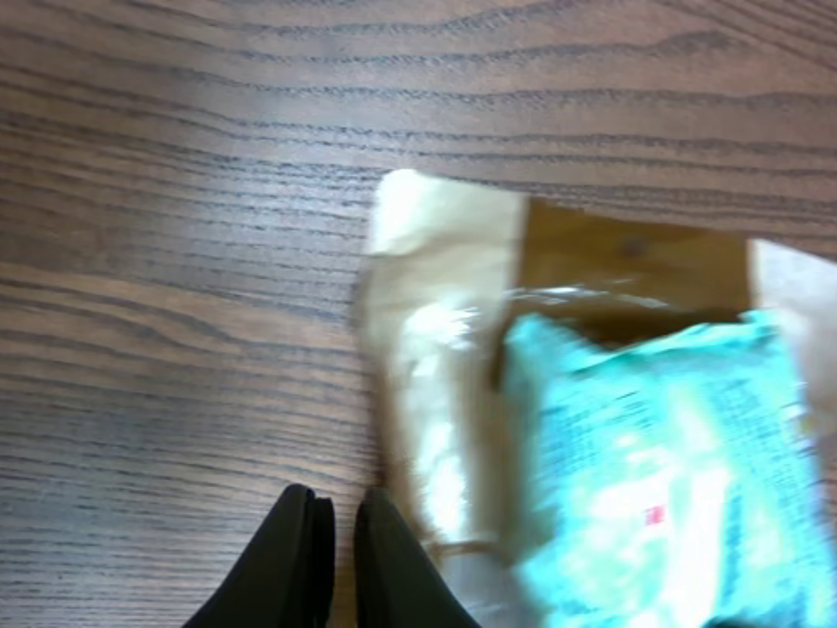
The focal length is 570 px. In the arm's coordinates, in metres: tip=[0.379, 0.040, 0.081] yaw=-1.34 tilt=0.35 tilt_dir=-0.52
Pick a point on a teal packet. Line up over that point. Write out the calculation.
Teal packet: pixel (675, 524)
Spot straight below the gripper: (262, 367)
Gap right in the picture ≈ 0.102 m
Gap up in the picture ≈ -0.031 m
Picture right, in the arm's axes = (cos(yaw), sin(yaw)) = (cos(-1.34), sin(-1.34)) = (0.229, -0.973)
Picture up, in the arm's axes = (-sin(yaw), cos(yaw)) = (0.973, 0.229)
Move = gap right * picture right + gap up * picture up = 0.102 * (0.229, -0.973) + (-0.031) * (0.973, 0.229) = (-0.007, -0.106) m
Target = tip + move = (0.379, 0.040) + (-0.007, -0.106) = (0.372, -0.066) m
Length of the move = sqrt((-0.007)^2 + (-0.106)^2) = 0.106 m
Lined up to begin with (within 0.02 m)? 0.106 >= 0.02, so no
